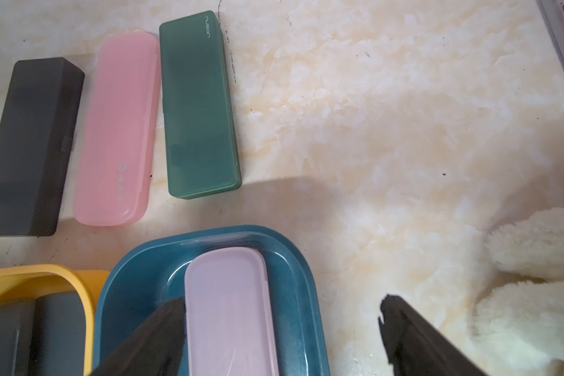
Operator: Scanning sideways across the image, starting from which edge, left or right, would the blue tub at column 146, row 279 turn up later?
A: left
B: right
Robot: B: right
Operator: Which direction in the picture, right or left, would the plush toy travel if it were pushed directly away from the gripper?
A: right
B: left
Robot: A: right
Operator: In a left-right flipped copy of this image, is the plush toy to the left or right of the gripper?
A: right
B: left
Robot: B: left
